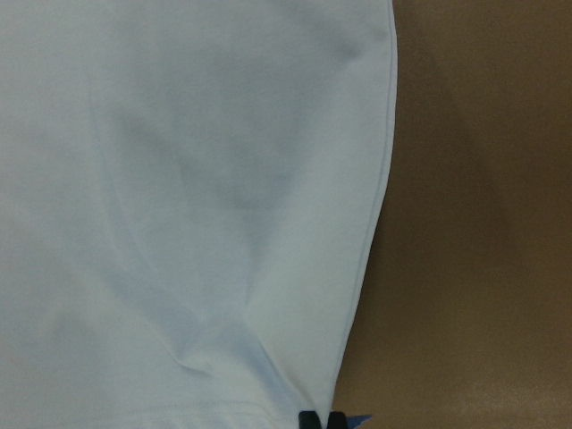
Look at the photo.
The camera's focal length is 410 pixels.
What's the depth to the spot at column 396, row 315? The spot at column 396, row 315 sits about 9.3 in away.
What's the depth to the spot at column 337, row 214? The spot at column 337, row 214 sits about 9.3 in away.
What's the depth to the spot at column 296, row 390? The spot at column 296, row 390 sits about 8.5 in away.
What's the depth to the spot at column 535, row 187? The spot at column 535, row 187 sits about 8.7 in away.
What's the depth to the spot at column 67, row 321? The spot at column 67, row 321 sits about 10.8 in away.
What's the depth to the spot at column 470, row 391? The spot at column 470, row 391 sits about 9.1 in away.
